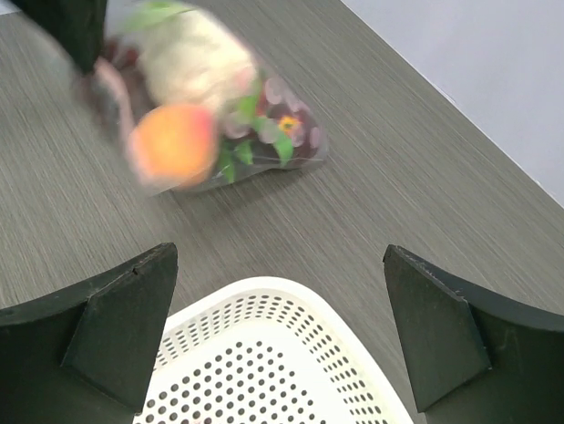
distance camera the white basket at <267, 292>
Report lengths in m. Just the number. 0.322
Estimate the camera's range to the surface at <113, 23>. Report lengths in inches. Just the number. 11.4
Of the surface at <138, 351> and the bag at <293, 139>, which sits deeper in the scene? bag at <293, 139>
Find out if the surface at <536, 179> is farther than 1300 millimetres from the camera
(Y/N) N.
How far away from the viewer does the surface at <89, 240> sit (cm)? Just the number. 39.9
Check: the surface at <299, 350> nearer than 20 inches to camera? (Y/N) Y.
